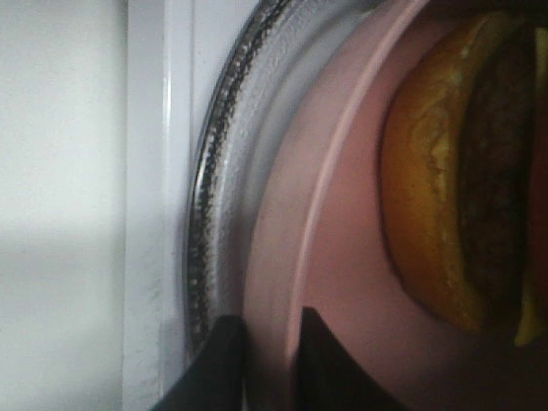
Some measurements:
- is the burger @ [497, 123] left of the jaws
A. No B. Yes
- A
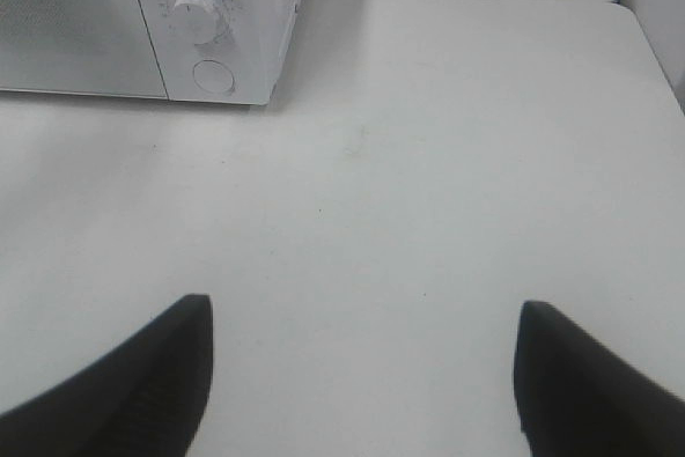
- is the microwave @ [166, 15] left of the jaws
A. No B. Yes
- B
